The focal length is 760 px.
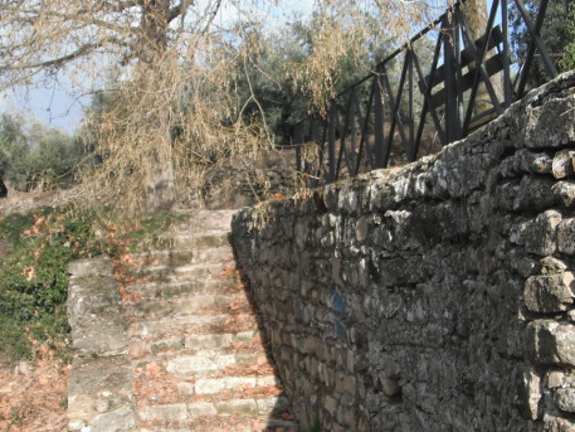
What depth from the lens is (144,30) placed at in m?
8.05

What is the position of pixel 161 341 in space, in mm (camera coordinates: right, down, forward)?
(-1316, 1316, 7841)

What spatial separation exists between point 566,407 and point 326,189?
10.6 feet

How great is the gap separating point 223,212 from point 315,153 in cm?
243

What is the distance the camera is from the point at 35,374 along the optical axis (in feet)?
24.9

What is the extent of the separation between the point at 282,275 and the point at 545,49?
3.92 meters

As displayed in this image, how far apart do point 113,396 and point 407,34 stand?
3.89m

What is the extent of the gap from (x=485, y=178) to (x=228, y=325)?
5.28 metres

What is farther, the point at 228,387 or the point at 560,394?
the point at 228,387

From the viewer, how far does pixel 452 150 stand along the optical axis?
356cm

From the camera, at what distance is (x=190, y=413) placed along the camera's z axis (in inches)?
274

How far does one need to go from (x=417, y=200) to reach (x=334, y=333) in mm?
1813

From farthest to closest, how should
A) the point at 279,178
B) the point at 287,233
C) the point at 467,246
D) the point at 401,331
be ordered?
the point at 279,178 > the point at 287,233 > the point at 401,331 > the point at 467,246

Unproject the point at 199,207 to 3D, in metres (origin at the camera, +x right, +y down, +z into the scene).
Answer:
(-1.29, -0.13, 11.10)

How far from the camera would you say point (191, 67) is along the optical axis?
24.1ft

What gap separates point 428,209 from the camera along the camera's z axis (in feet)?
12.6

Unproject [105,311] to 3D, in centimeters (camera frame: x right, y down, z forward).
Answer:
(-184, 97, 759)

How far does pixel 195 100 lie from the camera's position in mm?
7279

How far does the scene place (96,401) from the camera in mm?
6158

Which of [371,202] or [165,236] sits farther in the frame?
[165,236]

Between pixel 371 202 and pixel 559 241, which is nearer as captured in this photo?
pixel 559 241

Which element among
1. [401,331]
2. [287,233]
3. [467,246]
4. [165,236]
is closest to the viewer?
[467,246]

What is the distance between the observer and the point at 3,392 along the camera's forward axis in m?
7.32
